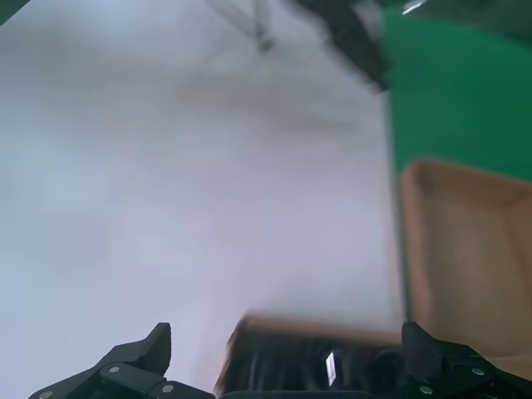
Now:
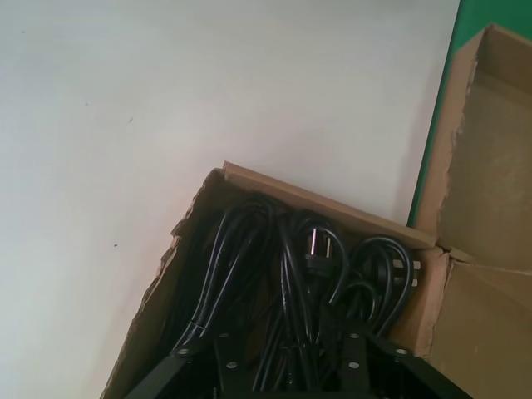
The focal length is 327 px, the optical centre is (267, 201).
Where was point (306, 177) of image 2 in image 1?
[311, 305]
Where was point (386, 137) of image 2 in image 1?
[366, 255]
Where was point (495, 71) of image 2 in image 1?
[433, 185]
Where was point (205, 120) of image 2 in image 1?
[217, 273]
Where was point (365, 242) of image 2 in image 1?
[376, 356]
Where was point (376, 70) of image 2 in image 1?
[344, 202]
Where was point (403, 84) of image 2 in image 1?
[367, 209]
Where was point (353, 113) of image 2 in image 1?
[335, 241]
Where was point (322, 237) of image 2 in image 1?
[340, 362]
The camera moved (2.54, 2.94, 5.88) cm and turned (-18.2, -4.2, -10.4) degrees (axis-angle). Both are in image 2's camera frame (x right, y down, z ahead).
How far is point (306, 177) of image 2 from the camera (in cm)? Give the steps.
Same point in image 1: (311, 305)
Lens distortion: small
With the camera's turn undone = (311, 305) rotated by (18.2, 4.2, 10.4) degrees = (323, 207)
Disparity in y = 207 - 177 = 30 px
Pixels from centre = 207 - 201 = 6 px
Depth = (focal length * move down - pixels from centre * move ahead) / disparity = (327 * 2.94 - 6 * 5.88) / 30 = (961.38 - 35.28) / 30 = 926.1 / 30 = 30.9 cm
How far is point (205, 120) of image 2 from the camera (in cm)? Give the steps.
Same point in image 1: (217, 273)
Lens distortion: small
With the camera's turn undone = (217, 273) rotated by (18.2, 4.2, 10.4) degrees = (239, 160)
Disparity in y = 160 - 120 = 40 px
Pixels from centre = 160 - 201 = -41 px
Depth = (focal length * move down - pixels from centre * move ahead) / disparity = (327 * 2.94 - (-41) * 5.88) / 40 = (961.38 - (-241.08)) / 40 = 1202.46 / 40 = 30.1 cm
